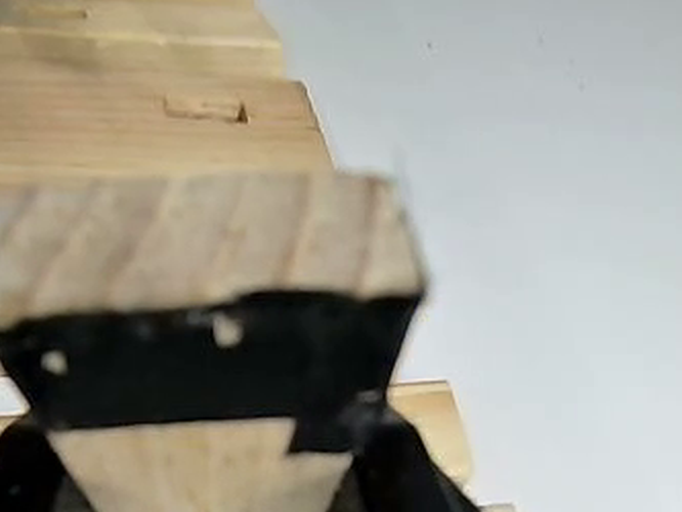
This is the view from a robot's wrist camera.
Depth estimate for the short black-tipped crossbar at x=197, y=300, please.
5.0 centimeters
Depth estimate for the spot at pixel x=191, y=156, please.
25.1 centimeters
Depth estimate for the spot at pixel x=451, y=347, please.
25.8 centimeters
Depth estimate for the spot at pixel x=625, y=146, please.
39.4 centimeters
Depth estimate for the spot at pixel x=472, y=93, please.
38.7 centimeters
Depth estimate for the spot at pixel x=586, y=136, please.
39.1 centimeters
